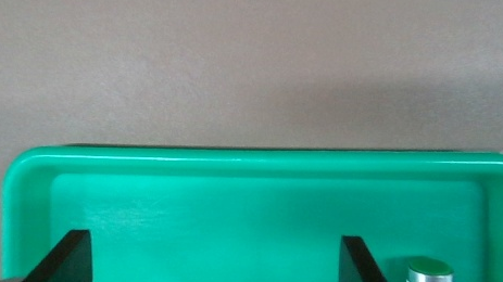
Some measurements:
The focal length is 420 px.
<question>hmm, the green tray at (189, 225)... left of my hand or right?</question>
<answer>left</answer>
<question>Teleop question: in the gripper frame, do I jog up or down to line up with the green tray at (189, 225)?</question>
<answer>down</answer>
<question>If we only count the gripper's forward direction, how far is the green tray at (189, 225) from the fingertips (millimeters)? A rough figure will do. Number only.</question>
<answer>119</answer>
